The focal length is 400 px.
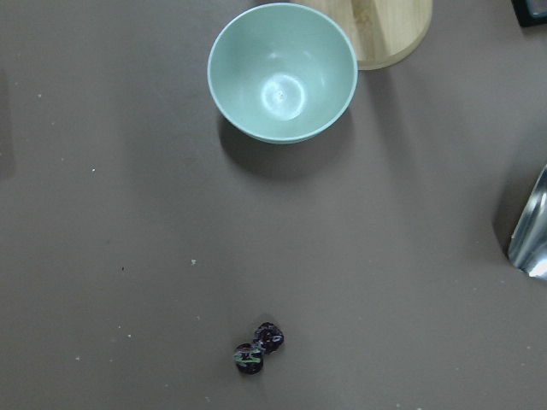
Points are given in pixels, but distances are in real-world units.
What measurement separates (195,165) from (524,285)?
338mm

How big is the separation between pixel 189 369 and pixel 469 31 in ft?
1.457

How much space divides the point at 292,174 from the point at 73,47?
0.270 m

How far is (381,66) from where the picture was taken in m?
0.409

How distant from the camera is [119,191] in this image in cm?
39.2

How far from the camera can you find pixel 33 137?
0.402 meters

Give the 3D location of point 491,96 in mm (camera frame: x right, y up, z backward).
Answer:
(223, 110, -406)

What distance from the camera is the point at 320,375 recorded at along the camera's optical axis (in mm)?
363

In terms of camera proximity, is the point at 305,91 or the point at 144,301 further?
the point at 305,91

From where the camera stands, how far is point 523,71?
0.410 m

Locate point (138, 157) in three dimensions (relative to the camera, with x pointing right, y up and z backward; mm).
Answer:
(-137, 46, -397)

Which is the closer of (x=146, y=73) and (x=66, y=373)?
(x=66, y=373)

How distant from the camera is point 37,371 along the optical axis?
36.4 centimetres

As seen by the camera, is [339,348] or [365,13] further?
[365,13]

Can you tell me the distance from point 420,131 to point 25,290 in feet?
1.368

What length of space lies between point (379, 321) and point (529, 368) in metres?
0.144

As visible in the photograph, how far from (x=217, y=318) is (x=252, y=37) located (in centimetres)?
27.0

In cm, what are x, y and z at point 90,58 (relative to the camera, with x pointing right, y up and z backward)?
(-19.4, 15.3, -41.5)

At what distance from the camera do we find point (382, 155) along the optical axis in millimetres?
396

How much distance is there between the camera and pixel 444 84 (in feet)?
1.340

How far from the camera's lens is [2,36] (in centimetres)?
42.0
